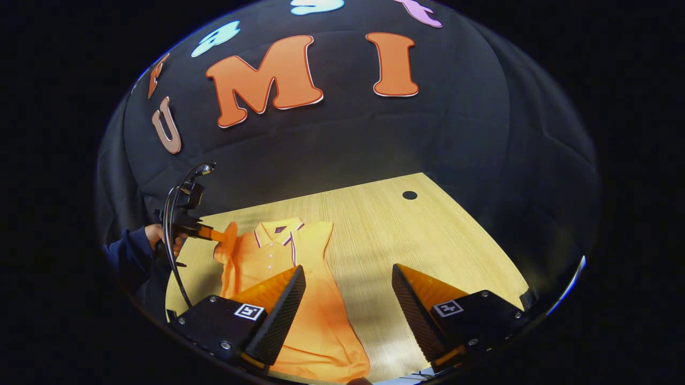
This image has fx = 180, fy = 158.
<question>Looking at this photo, what's the depth of the wooden table @ (428, 240)?</question>
<answer>Close to 15.1 in.</answer>
<question>Estimate the true distance between the wooden table @ (428, 240) and point (319, 305).</question>
<answer>Looks like 12.1 in.</answer>
<question>I'm trying to figure out how much farther back point (221, 211) is than point (319, 305). Any idea?</question>
<answer>Point (221, 211) is 14.6 in farther back.</answer>
<question>What's the camera's distance to point (317, 202)?</question>
<answer>The depth is 24.5 in.</answer>
<question>Can you tell me whether point (231, 258) or point (339, 192) is closer to the camera?</question>
<answer>It looks like point (231, 258) is nearer.</answer>
<question>From the camera, how far is point (414, 151)?</question>
<answer>I'd say 23.1 in.</answer>
<question>From this vantage point, how far off is point (489, 215)?</question>
<answer>It's 25.5 in away.</answer>
<question>Distance of point (339, 192) relative to point (221, 211)?</question>
<answer>Estimated: 21.8 in.</answer>
